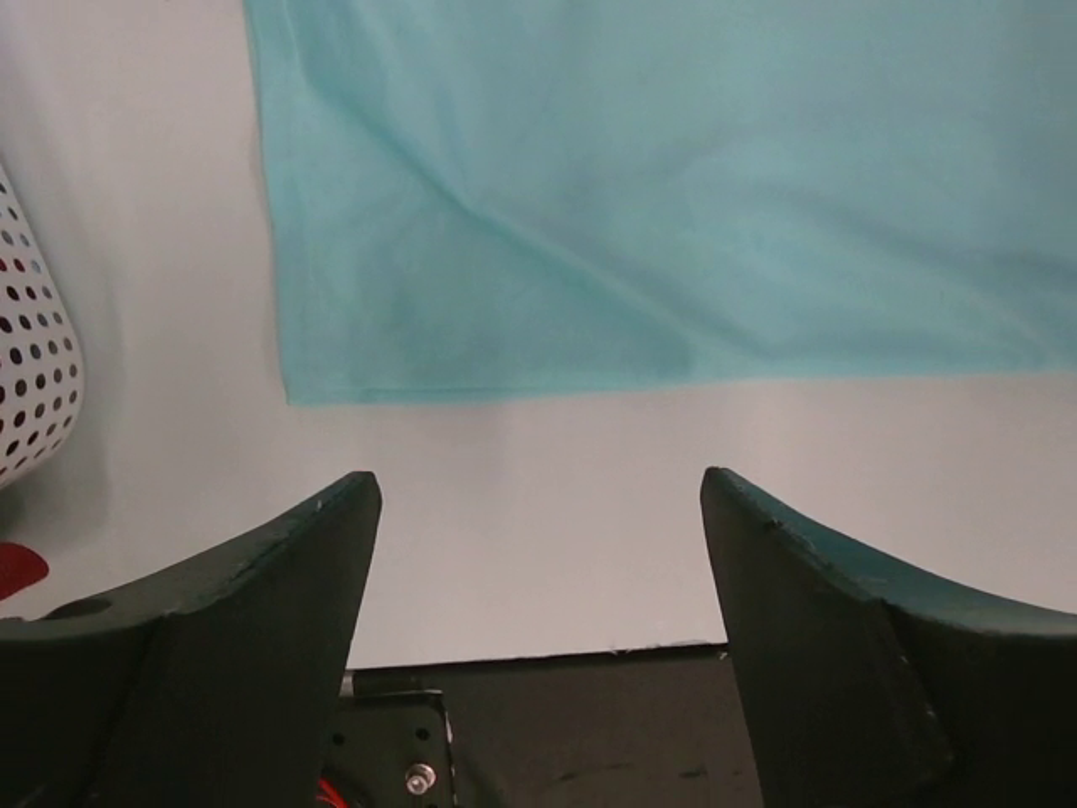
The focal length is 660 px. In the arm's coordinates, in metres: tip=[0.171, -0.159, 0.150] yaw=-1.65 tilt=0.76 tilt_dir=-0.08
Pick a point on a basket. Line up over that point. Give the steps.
Basket: at (34, 337)
Spot straight below the gripper: (540, 408)
Error right in the image ≈ -0.194 m
Error up in the image ≈ 0.034 m
Image right, in the arm's axes = (cos(yaw), sin(yaw)) = (cos(-1.65), sin(-1.65)) = (-0.079, -0.997)
Image up, in the arm's axes = (-sin(yaw), cos(yaw)) = (0.997, -0.079)
Move = error right · image right + error up · image up = -0.194 · (-0.079, -0.997) + 0.034 · (0.997, -0.079) = (0.049, 0.191) m
New position = tip + move = (0.171, -0.159) + (0.049, 0.191) = (0.220, 0.032) m
Distance to move = √(0.049² + 0.191²) = 0.197 m
Lined up before moving (within 0.02 m)? 0.197 ≥ 0.02, so no
